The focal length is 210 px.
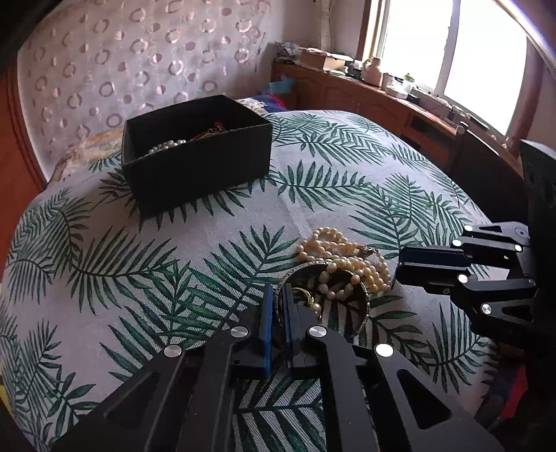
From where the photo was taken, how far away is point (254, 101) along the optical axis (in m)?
1.197

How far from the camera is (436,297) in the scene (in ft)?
0.448

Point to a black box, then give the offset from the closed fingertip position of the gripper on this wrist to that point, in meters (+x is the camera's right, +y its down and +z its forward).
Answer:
(196, 153), offset (-0.062, -0.098, 0.014)

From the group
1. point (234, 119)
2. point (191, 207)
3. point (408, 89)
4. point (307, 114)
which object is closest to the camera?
point (191, 207)

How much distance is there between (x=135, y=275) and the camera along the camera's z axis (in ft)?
0.418

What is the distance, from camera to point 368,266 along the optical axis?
0.134 metres

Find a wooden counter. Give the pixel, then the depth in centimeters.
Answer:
(382, 101), 102.4 centimeters

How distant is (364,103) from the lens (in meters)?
1.140

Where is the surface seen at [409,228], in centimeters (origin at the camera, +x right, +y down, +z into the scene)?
(13.0, -0.8, 18.2)

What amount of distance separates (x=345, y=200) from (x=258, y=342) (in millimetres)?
160

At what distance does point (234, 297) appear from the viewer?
0.128 m

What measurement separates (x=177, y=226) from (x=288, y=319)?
0.119m

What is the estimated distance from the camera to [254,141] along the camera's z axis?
168mm

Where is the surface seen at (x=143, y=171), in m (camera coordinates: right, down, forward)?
(-0.097, -0.047, 0.128)

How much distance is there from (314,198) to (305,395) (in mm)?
158

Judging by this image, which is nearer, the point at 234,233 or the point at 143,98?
the point at 234,233

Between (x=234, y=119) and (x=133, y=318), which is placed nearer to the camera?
(x=133, y=318)

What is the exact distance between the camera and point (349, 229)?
0.173m

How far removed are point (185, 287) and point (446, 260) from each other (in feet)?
0.604

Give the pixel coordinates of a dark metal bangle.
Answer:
(361, 300)
